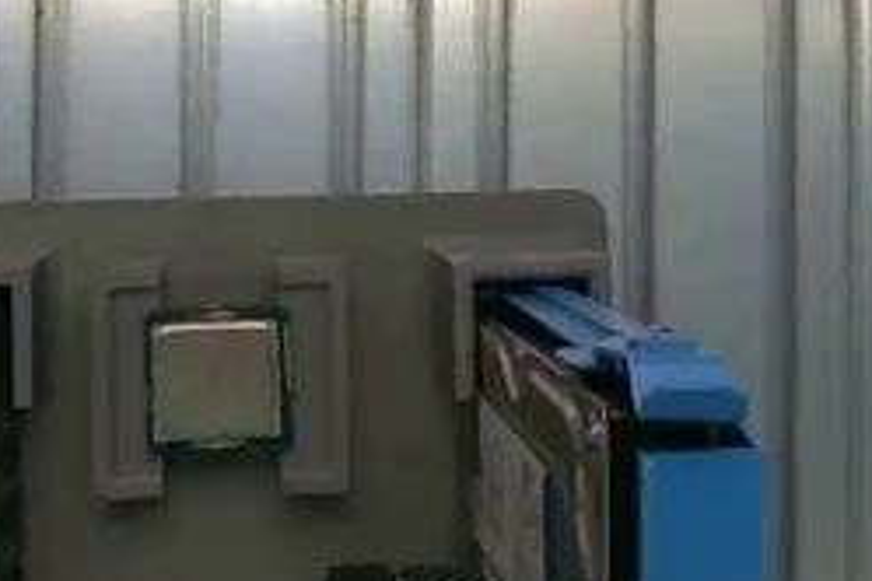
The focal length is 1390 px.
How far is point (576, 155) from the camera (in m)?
0.378
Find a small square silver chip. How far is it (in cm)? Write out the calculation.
Location: (215, 365)
Opposite edges: (215, 313), (215, 446)
Size in pixels = 446 − 313 = 133 px
Actual size ≈ 3.4 cm
Distance = focal length × actual size / size in pixels = 1390 × 3.4 / 133 = 35.5 cm
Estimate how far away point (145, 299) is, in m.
0.356
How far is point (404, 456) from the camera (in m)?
0.363
